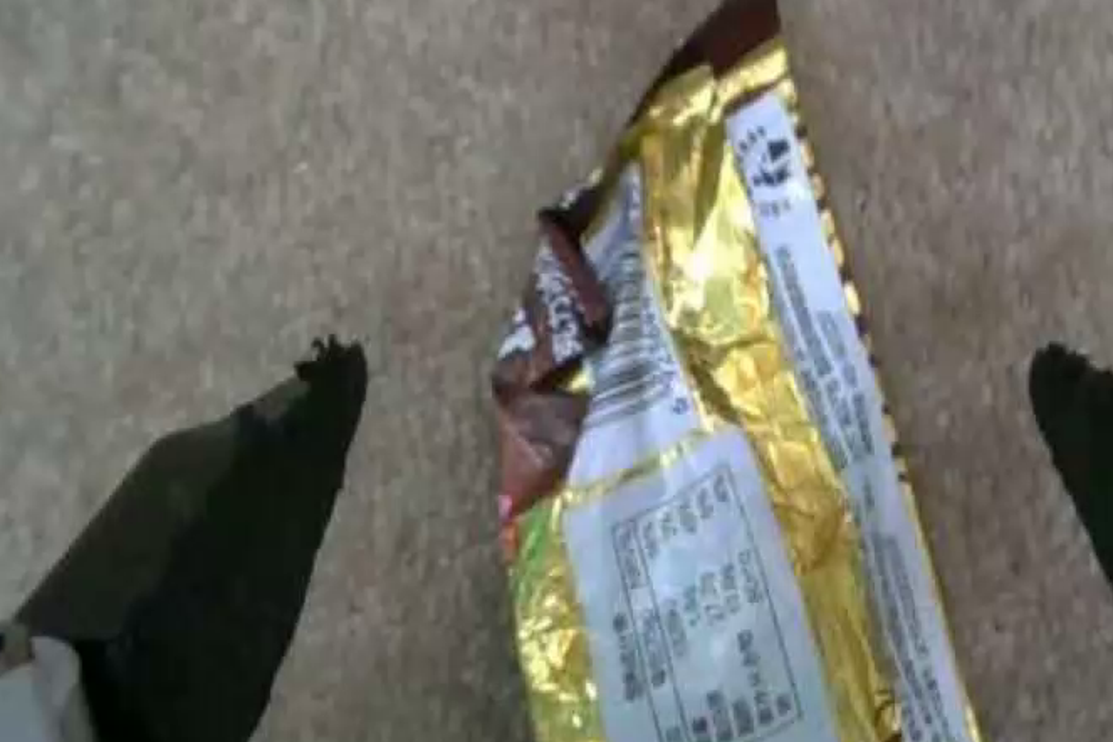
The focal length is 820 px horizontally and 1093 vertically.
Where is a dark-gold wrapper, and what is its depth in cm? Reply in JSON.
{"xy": [717, 526], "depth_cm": 13.0}
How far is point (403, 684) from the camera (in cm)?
14.9
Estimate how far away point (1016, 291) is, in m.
0.152
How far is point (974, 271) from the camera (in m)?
0.152
